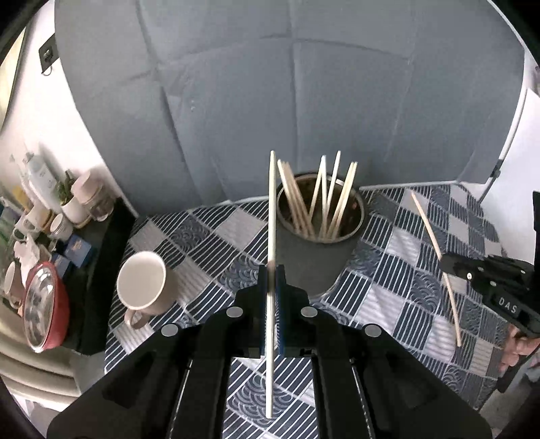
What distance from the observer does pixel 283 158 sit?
37.1 centimetres

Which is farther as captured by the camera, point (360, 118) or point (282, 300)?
point (360, 118)

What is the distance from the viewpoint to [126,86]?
0.218 metres

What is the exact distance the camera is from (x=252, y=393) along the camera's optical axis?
219 mm

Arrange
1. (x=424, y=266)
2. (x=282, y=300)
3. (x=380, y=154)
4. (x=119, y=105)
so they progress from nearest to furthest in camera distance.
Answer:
(x=282, y=300), (x=119, y=105), (x=424, y=266), (x=380, y=154)

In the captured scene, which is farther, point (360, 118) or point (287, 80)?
point (360, 118)

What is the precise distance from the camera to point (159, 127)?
0.949ft

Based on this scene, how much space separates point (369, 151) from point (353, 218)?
0.707 ft

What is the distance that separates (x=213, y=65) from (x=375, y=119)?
0.285 m

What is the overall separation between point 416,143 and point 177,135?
0.480 metres

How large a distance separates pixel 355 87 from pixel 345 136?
0.319ft

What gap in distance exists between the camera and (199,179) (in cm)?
38.7

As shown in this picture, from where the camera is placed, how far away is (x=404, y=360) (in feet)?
0.158

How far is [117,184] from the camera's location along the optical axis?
36.2 centimetres

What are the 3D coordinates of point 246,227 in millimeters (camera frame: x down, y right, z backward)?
(13, -45, -406)

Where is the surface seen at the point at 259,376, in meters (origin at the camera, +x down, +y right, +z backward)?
(0.222, -0.013, -0.237)

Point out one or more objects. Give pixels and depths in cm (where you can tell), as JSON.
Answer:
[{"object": "red-rimmed bowl", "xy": [44, 307]}, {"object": "dark shelf", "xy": [101, 257], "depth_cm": 30.5}, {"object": "grey padded wall", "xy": [304, 101], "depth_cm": 28.4}, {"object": "cream mug", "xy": [145, 287], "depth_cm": 29.4}, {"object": "holder", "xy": [319, 250], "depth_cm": 19.9}, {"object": "chopstick", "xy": [272, 236]}]

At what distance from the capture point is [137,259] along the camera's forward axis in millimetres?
293
